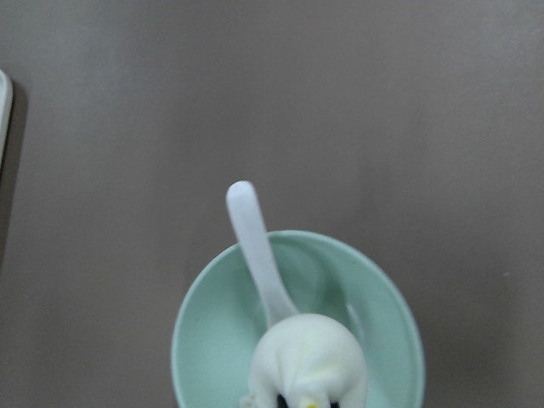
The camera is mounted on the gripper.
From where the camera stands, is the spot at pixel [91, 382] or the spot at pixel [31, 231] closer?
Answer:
the spot at pixel [91, 382]
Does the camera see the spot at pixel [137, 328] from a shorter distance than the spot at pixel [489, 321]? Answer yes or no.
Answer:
no
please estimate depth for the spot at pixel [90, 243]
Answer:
31.8 cm
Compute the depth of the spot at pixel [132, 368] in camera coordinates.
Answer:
28.5 cm
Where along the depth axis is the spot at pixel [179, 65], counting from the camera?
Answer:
33.5 cm
